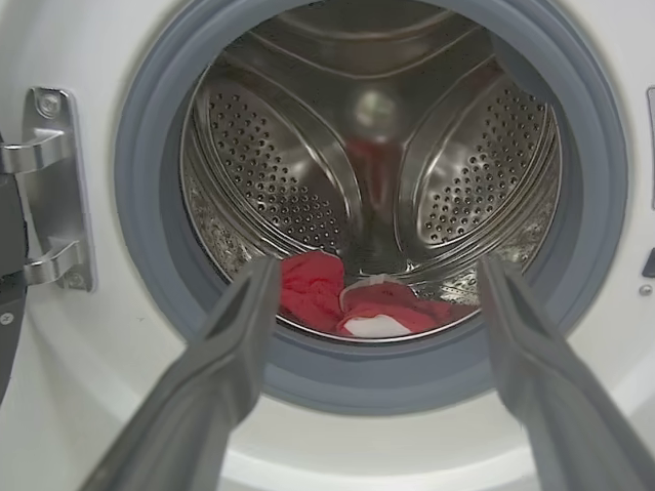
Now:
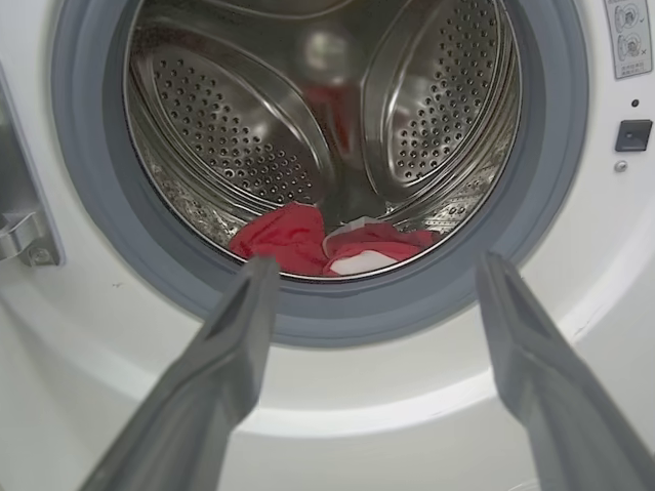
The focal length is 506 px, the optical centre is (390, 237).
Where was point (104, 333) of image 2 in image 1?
[117, 361]
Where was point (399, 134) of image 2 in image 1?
[432, 197]
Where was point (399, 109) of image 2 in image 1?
[437, 171]
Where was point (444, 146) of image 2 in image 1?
[474, 215]
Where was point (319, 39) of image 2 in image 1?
[371, 98]
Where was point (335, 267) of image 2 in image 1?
[349, 325]
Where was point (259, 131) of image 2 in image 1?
[297, 171]
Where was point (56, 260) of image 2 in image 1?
[88, 287]
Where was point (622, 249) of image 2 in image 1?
[636, 368]
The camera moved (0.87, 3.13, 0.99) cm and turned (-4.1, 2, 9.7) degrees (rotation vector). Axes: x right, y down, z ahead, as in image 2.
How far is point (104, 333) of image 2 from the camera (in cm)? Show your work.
Same point in image 1: (117, 361)
Lens distortion: small
Corrected for the turn = (117, 361) rotated by (4.1, -2, -9.7) degrees = (121, 371)
Parallax in y = 371 - 333 = 38 px
Pixels from centre = 371 - 237 = 134 px
Depth = (focal length * move down - pixels from centre * move ahead) / parallax = (506 * 3.13 - 134 * 0.99) / 38 = (1583.78 - 132.66) / 38 = 1451.12 / 38 = 38.2 cm
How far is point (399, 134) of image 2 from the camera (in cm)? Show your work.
Same point in image 1: (432, 197)
Lens distortion: small
Corrected for the turn = (432, 197) rotated by (4.1, -2, -9.7) degrees = (404, 156)
Parallax in y = 156 - 134 = 22 px
Pixels from centre = 156 - 237 = -81 px
Depth = (focal length * move down - pixels from centre * move ahead) / parallax = (506 * 3.13 - (-81) * 0.99) / 22 = (1583.78 - (-80.19)) / 22 = 1663.97 / 22 = 75.6 cm
